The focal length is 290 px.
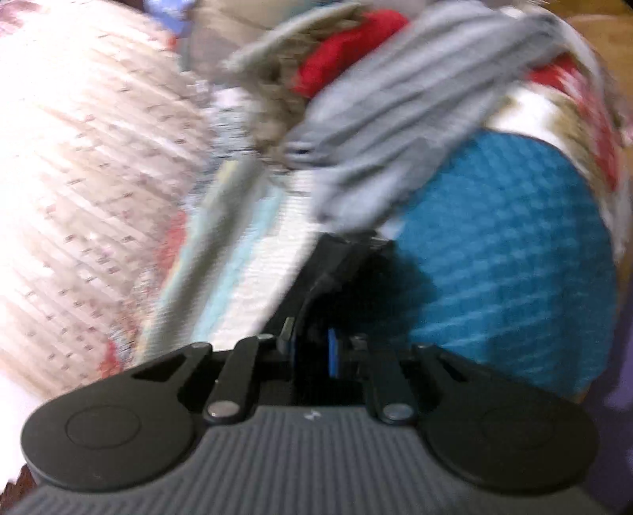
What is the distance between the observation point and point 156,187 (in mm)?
1212

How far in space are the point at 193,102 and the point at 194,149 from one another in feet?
0.782

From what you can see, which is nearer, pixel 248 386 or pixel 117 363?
pixel 248 386

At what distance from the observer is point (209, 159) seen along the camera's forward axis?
1301 millimetres

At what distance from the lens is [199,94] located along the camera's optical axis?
1.174m

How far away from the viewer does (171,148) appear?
1200mm

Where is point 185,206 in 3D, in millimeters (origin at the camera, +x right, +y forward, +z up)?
(-636, 1303, 251)

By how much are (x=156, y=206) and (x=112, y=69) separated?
2.561 feet

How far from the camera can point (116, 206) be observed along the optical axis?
44.84 inches

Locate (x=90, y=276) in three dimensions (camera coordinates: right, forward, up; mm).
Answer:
(-1110, 1128, -85)

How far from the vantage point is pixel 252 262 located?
1.753 feet

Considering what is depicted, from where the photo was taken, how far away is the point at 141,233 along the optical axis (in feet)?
4.026

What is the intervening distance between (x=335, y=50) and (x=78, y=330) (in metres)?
1.661

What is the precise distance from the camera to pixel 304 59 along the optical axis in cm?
30.6

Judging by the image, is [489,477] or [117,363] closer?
[489,477]

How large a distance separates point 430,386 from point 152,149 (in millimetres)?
1461

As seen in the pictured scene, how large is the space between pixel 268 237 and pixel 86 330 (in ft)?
4.425

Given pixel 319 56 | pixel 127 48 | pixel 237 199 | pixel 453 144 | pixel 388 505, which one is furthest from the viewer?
pixel 127 48

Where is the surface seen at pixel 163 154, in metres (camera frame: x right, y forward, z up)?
(-0.725, 1.190, 0.491)

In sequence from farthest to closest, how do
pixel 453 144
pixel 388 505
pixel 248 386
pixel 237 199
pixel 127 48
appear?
pixel 127 48
pixel 237 199
pixel 453 144
pixel 248 386
pixel 388 505

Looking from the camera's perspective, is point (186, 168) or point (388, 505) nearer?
point (388, 505)

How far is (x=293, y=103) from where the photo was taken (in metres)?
0.338
